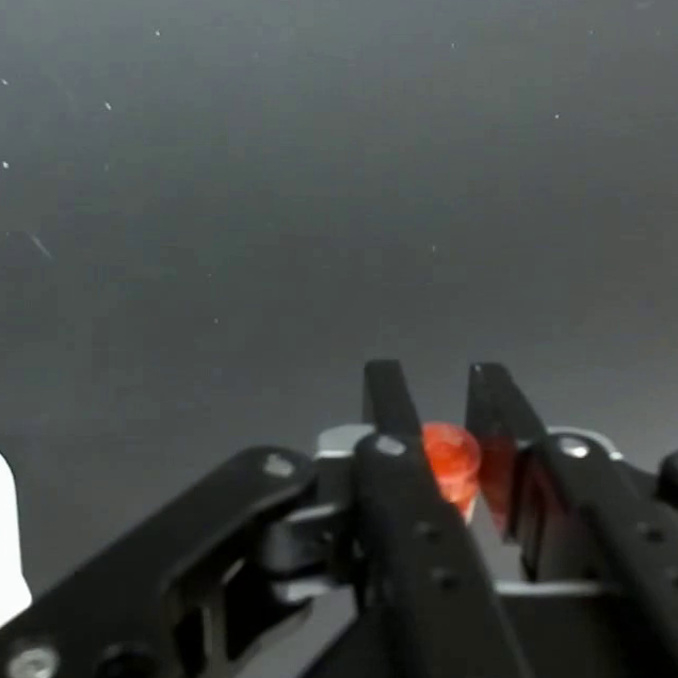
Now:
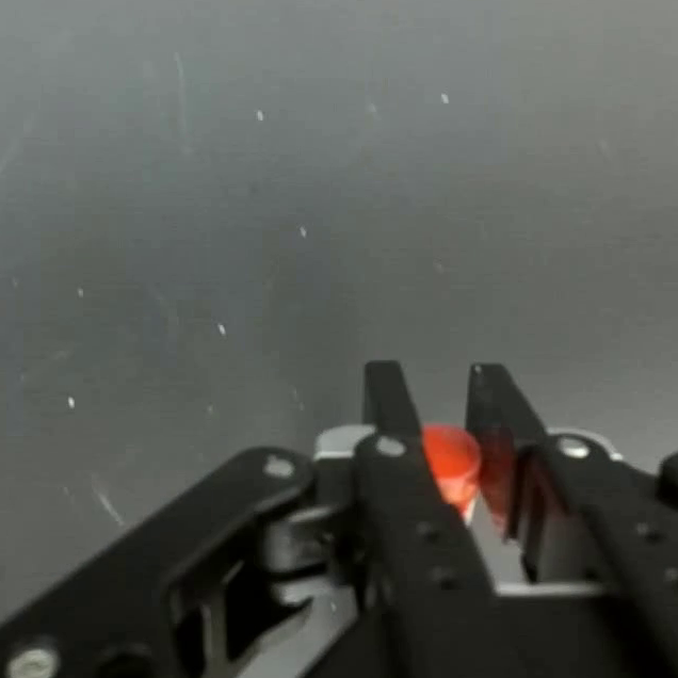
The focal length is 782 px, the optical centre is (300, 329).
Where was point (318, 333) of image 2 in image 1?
[177, 107]
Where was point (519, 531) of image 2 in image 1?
on the gripper
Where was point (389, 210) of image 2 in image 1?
[214, 15]
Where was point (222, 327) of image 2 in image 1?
[107, 105]
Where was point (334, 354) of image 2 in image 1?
[190, 123]
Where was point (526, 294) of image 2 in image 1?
[321, 74]
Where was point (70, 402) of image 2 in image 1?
[4, 166]
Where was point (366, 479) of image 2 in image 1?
on the gripper
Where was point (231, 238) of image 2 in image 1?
[106, 38]
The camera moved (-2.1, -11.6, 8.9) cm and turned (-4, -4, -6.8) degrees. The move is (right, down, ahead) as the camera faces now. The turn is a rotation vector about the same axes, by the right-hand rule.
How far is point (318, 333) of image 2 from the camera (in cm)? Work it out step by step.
In image 1: (177, 107)
Lens distortion: small
Without the rotation = (177, 107) rotated by (4, 4, 6.8) degrees = (261, 39)
Parallax in y = 39 - 333 = -294 px
Pixels from centre = 39 - 329 = -290 px
Depth = (focal length * move down - pixels from centre * move ahead) / parallax = (782 * (-11.6) - (-290) * 8.9) / (-294) = (-9071.2 - (-2581)) / (-294) = -6490.2 / (-294) = 22.1 cm
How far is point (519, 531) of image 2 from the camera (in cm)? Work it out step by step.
In image 1: it moves with the camera, so can't triangulate
Depth ≈ 14.0 cm
